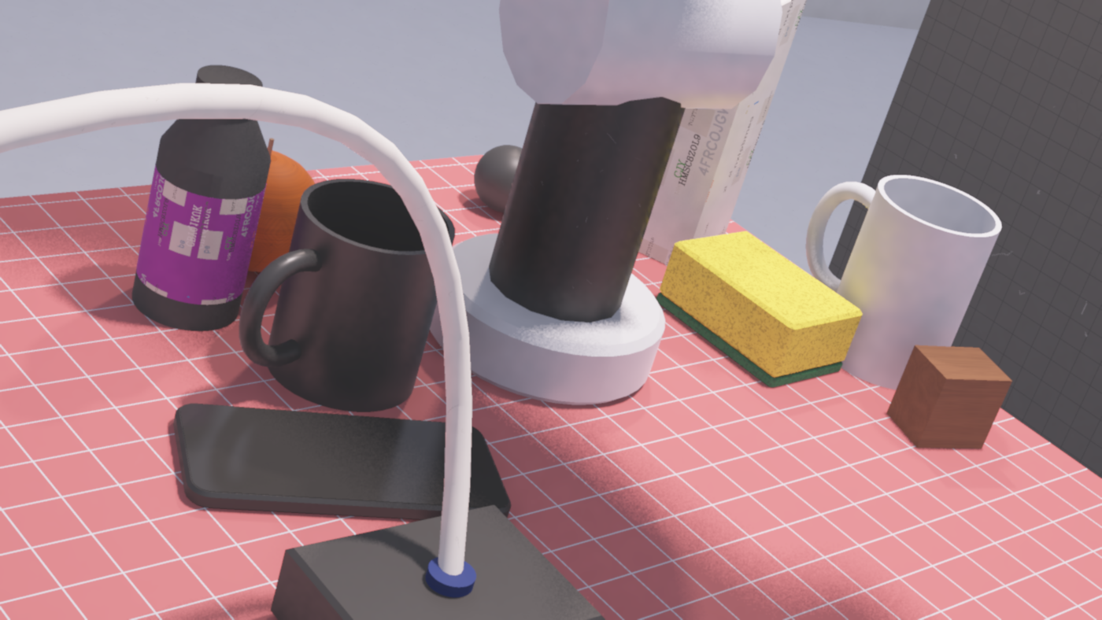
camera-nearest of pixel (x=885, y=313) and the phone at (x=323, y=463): the phone at (x=323, y=463)
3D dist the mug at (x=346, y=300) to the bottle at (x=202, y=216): 3.2 inches
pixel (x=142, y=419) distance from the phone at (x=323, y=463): 3.2 inches
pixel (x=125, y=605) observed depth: 26.7 inches
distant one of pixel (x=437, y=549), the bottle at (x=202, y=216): the bottle at (x=202, y=216)
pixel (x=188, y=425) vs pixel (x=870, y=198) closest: pixel (x=188, y=425)
